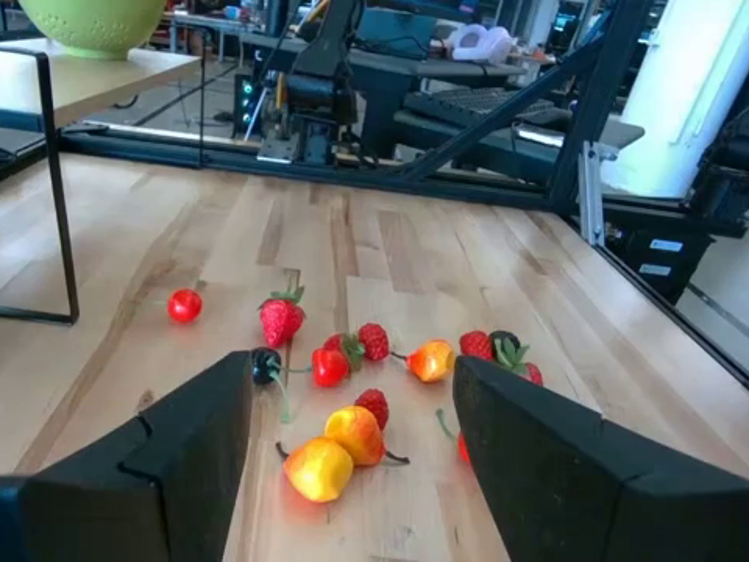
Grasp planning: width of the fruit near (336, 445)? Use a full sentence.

The span of the fruit near (336, 445) from edge to edge is 3.2 cm.

